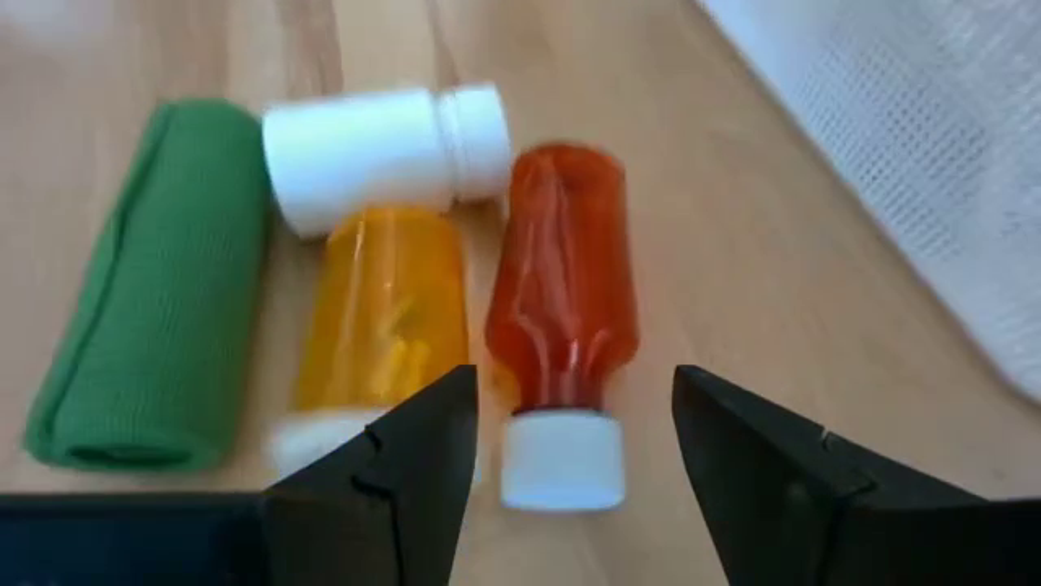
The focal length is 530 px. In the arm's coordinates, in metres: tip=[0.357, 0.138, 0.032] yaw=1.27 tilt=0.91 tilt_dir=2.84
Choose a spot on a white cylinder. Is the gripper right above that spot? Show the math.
White cylinder: pixel (410, 145)
Where the gripper would land: (567, 410)
Error right in the picture ≈ -0.042 m
Error up in the picture ≈ 0.071 m
Picture right, in the arm's axes = (cos(yaw), sin(yaw)) = (cos(1.27), sin(1.27)) = (0.296, 0.955)
Picture up, in the arm's axes = (-sin(yaw), cos(yaw)) = (-0.955, 0.296)
Move = error right × picture right + error up × picture up = -0.042 × (0.296, 0.955) + 0.071 × (-0.955, 0.296) = (-0.080, -0.019) m
Goal = tip + move = (0.357, 0.138) + (-0.080, -0.019) = (0.277, 0.119) m
Distance to move = √((-0.080)² + (-0.019)²) = 0.082 m
Lined up (within 0.02 m)? 0.082 ≥ 0.02, so no
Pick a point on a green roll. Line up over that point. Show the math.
Green roll: pixel (139, 399)
Where the gripper would land: (567, 410)
Error right in the picture ≈ -0.094 m
Error up in the picture ≈ -0.002 m
Picture right, in the arm's axes = (cos(yaw), sin(yaw)) = (cos(1.27), sin(1.27)) = (0.296, 0.955)
Picture up, in the arm's axes = (-sin(yaw), cos(yaw)) = (-0.955, 0.296)
Move = error right × picture right + error up × picture up = -0.094 × (0.296, 0.955) + (-0.002) × (-0.955, 0.296) = (-0.026, -0.090) m
Goal = tip + move = (0.357, 0.138) + (-0.026, -0.090) = (0.331, 0.048) m
Distance to move = √((-0.026)² + (-0.090)²) = 0.094 m
Lined up before the move (within 0.02 m)? 0.094 ≥ 0.02, so no
